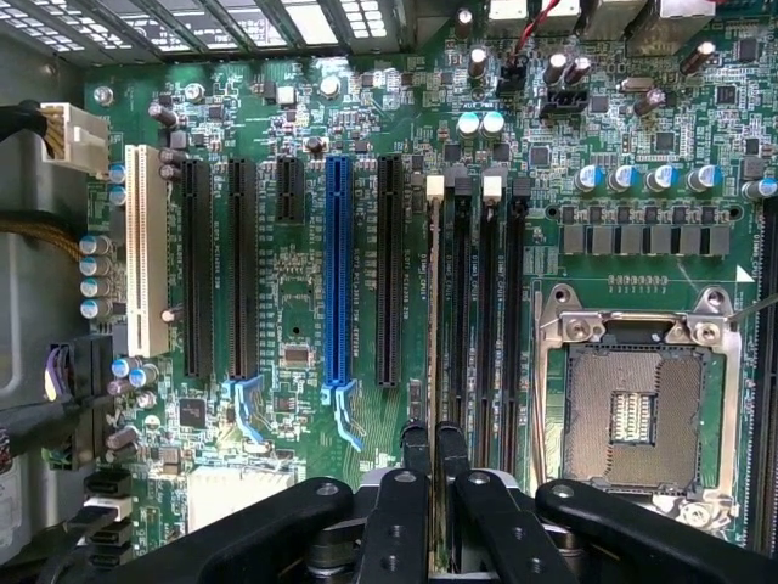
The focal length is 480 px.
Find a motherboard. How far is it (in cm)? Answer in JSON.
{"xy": [291, 342], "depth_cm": 20.2}
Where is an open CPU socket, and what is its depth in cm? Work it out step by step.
Position in the image: (631, 414)
Endpoints: (534, 403), (737, 408)
Size in the image = sqrt((737 - 534)**2 + (408 - 403)**2) = 203 px
True size ~ 7.6 cm
Depth = focal length * true size / size in the image = 480 * 7.6 / 203 = 18.0 cm
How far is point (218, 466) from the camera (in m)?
0.209
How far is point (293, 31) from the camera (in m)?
0.177
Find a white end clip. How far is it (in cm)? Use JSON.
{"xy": [434, 186], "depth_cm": 17.3}
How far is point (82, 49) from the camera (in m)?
0.189
